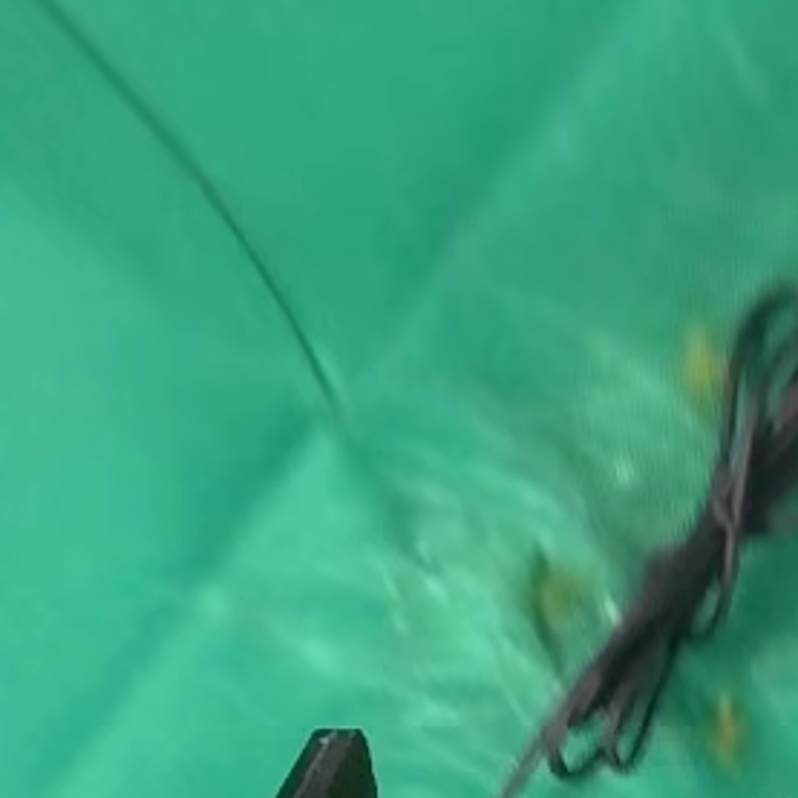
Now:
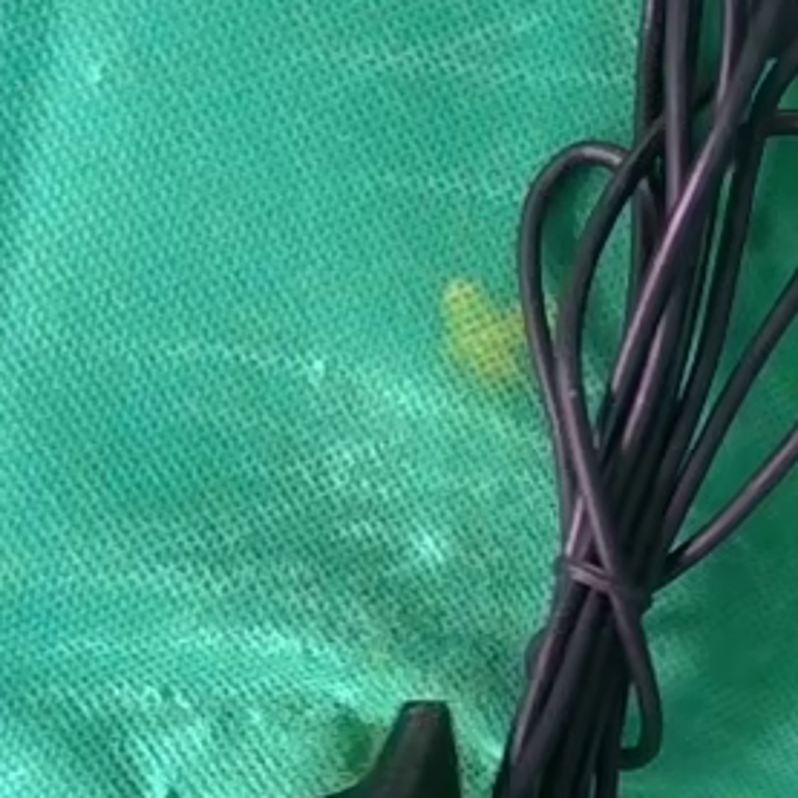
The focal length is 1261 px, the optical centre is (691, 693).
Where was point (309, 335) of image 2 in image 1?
[613, 328]
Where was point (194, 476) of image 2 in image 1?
[520, 379]
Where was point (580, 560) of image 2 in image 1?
[717, 508]
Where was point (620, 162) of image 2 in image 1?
out of view
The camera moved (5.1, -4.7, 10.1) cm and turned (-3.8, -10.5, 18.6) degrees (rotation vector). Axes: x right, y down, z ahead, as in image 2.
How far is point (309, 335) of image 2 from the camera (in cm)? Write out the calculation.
Match in image 1: (613, 328)
Lens distortion: small
With the camera's turn undone = (613, 328) rotated by (3.8, 10.5, -18.6) degrees = (713, 246)
Parallax in x = 713 - 309 = 404 px
Pixels from centre = 713 - 691 = 22 px
Depth = (focal length × move right - pixels from centre × move ahead) / parallax = (1261 × 5.1 - 22 × 10.1) / 404 = (6431.1 - 222.2) / 404 = 6208.9 / 404 = 15.4 cm
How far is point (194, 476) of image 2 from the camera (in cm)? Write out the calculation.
Match in image 1: (520, 379)
Lens distortion: small
With the camera's turn undone = (520, 379) rotated by (3.8, 10.5, -18.6) degrees = (642, 330)
Parallax in x = 642 - 194 = 448 px
Pixels from centre = 642 - 691 = -49 px
Depth = (focal length × move right - pixels from centre × move ahead) / parallax = (1261 × 5.1 - (-49) × 10.1) / 448 = (6431.1 - (-494.9)) / 448 = 6926 / 448 = 15.5 cm
